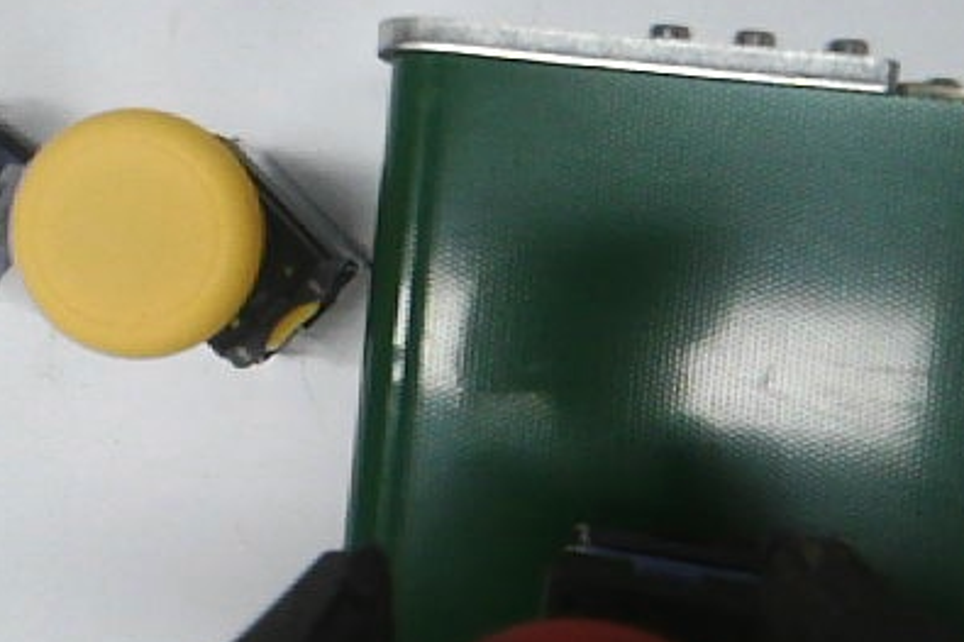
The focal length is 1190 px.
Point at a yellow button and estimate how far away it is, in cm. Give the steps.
Location: (140, 230)
Opposite edges: (13, 233), (264, 233)
Span in pixels = 264 − 13 = 251 px
Real span ≈ 3.9 cm
Depth = focal length × real span / span in pixels = 1190 × 3.9 / 251 = 18.5 cm
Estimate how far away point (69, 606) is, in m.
0.262
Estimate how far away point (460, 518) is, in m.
0.189
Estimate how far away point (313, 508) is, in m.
0.259
